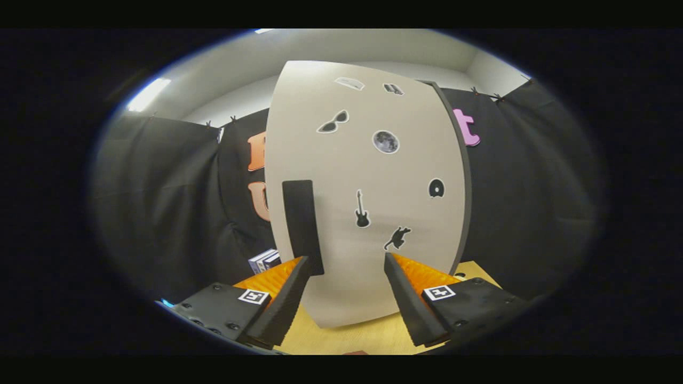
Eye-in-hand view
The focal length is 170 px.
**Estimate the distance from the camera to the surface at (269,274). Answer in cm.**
10.7 centimeters.

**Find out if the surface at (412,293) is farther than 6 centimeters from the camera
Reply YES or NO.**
YES.

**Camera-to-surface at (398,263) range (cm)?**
12.7 centimeters.

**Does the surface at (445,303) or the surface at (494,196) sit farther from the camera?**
The surface at (494,196).

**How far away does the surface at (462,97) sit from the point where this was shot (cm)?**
58.1 centimeters.

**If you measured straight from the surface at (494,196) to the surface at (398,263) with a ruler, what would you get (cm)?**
84.5 centimeters.

